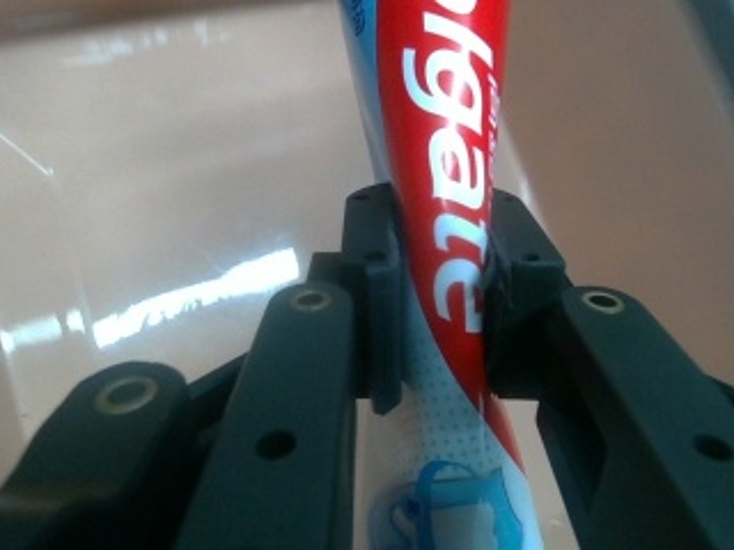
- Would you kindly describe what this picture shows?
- A red, white and blue Colgate tube is held between two dark gripper jaws, with a shiny beige surface behind it.
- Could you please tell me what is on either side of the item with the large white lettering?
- The dark gripper jaws
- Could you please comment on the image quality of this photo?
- The image is somewhat soft and grainy, with bright glare on the left.
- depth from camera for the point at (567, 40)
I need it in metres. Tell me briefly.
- The estimated depth of the point at (567, 40) from the camera is 0.151 metres.
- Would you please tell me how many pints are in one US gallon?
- 8 pints
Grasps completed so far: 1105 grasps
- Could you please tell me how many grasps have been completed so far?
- 1105 grasps
